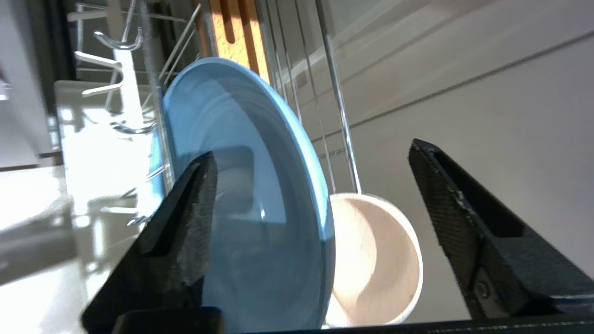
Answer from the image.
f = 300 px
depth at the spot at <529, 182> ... 26.6 centimeters
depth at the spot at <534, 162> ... 26.1 centimeters
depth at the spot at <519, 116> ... 26.4 centimeters
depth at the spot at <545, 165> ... 25.4 centimeters
